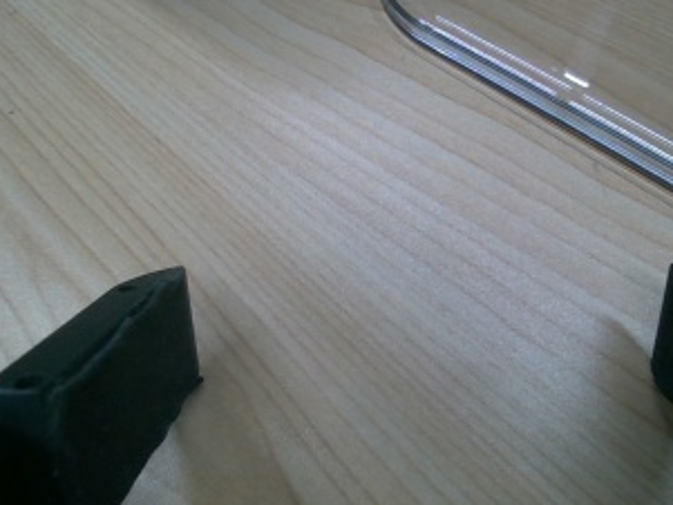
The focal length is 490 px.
In this image, the depth of pixel column 539, row 72 is roughly 0.13 m.
From the viewpoint of this photo, pixel column 515, row 479 is 0.09 m away.
In this image, the depth of pixel column 32, row 162 is roughly 0.13 m.
In this photo, of pixel column 164, row 177 and pixel column 457, row 369, the more distant one is pixel column 164, row 177.
The camera is separated from pixel column 336, row 240 by 0.11 m.
Pixel column 434, row 436 appears at a camera distance of 0.09 m.
